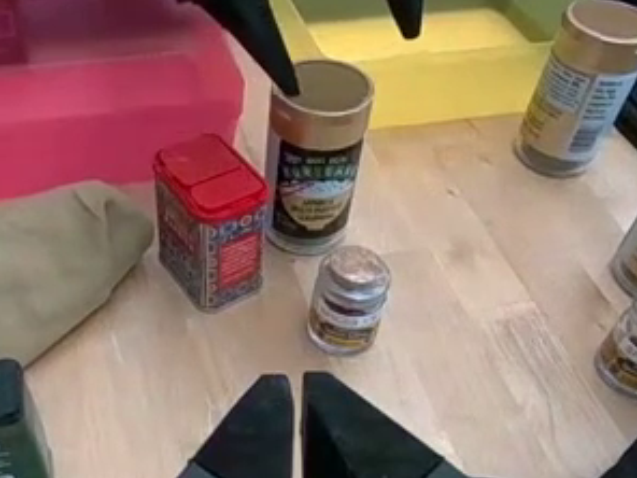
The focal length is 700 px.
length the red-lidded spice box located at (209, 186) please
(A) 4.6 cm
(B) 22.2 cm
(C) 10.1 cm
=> (C)
